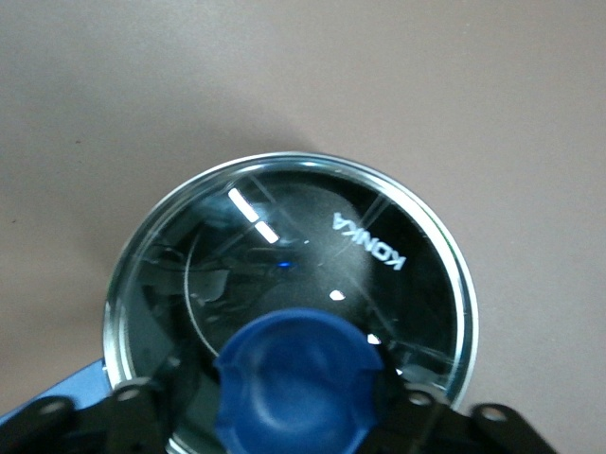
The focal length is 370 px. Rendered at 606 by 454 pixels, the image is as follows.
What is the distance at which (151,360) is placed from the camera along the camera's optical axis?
0.177 meters

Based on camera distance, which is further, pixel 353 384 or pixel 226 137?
pixel 226 137

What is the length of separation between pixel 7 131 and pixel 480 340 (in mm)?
349

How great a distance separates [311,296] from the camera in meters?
0.184

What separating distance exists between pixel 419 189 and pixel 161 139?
6.84 inches

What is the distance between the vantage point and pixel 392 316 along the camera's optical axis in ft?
0.589

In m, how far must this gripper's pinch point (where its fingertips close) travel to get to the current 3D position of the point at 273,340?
0.048

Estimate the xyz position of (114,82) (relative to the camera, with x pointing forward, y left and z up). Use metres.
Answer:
(0.230, 0.121, 0.094)

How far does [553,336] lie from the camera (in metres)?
0.268

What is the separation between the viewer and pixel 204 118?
235mm

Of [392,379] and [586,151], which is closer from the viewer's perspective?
[392,379]

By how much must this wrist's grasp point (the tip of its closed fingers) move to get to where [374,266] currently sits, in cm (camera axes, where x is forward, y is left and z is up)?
(1.2, -4.3, 4.5)

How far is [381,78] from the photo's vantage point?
9.36 inches

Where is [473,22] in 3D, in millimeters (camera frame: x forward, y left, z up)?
(236, -109, 136)

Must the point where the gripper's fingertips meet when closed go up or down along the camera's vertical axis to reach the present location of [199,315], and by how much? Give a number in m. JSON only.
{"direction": "up", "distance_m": 0.020}

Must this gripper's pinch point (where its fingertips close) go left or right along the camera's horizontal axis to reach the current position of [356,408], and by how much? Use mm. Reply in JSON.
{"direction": "right", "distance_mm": 28}

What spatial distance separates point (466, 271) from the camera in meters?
0.167

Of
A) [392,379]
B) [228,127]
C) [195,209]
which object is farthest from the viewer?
[228,127]

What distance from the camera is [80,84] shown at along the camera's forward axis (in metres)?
0.229

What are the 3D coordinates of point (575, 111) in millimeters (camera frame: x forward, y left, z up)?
(247, -183, 82)

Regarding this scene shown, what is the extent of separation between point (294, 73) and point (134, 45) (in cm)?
10.1

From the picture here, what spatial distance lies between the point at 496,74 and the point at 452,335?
6.98 inches

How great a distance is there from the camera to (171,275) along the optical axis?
0.177 meters

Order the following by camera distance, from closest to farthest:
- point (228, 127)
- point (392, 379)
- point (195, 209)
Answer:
point (392, 379)
point (195, 209)
point (228, 127)

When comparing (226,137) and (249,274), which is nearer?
(249,274)

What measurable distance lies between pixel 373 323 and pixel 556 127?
191 mm
